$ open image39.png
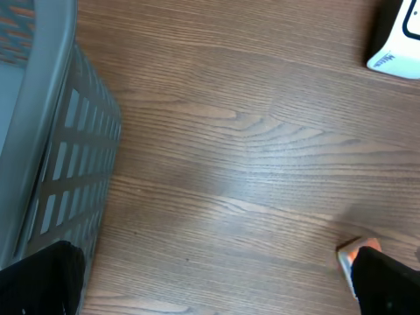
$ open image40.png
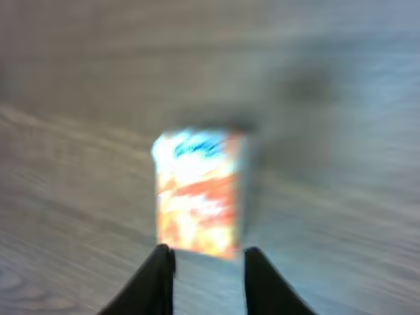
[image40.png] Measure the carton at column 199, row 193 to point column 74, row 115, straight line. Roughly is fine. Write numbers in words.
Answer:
thirteen centimetres
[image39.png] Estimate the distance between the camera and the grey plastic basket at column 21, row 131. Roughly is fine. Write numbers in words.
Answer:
twelve centimetres
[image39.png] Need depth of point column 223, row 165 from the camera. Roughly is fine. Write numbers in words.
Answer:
forty-one centimetres
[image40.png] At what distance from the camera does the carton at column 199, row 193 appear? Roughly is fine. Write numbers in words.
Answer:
sixteen centimetres
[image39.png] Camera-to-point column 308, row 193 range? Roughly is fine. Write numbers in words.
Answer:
forty-one centimetres
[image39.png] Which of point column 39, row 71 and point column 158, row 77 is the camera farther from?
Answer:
point column 158, row 77
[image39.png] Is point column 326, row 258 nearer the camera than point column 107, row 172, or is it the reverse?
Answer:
point column 107, row 172
